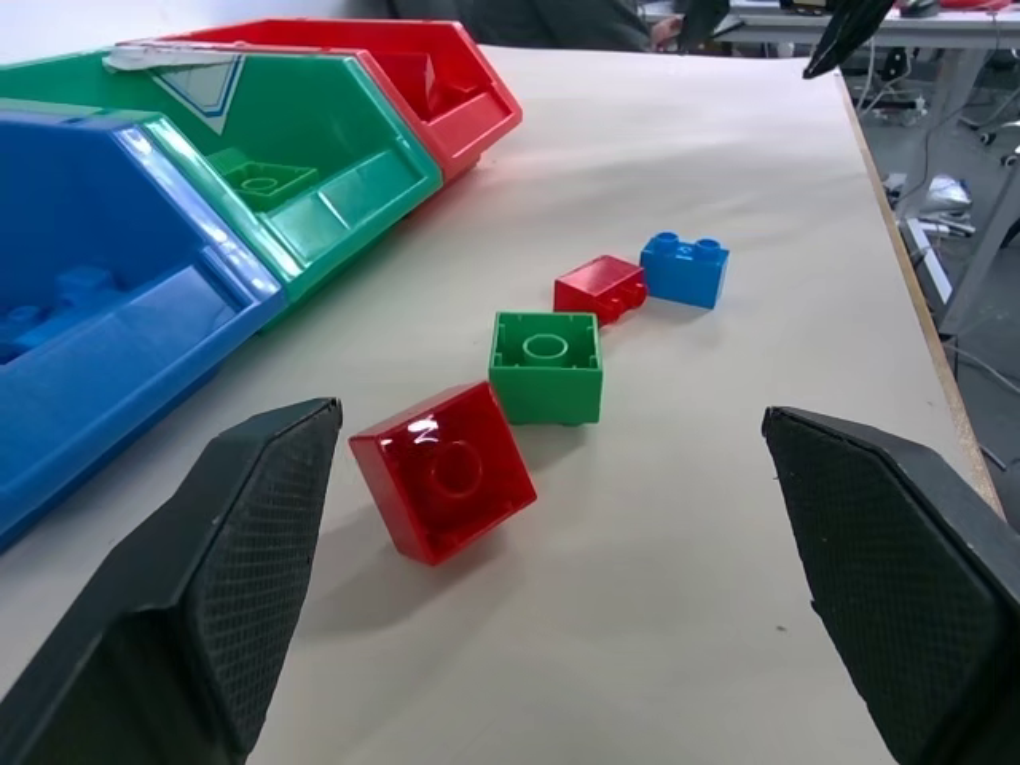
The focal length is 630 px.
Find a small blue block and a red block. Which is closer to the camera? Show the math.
Small blue block: pixel (686, 271), depth ≈ 24.8 cm
Red block: pixel (443, 470), depth ≈ 14.8 cm
Depths: 14.8 < 24.8
Closer: red block
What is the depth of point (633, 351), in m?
0.230
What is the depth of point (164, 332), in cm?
17.0
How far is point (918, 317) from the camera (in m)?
0.245
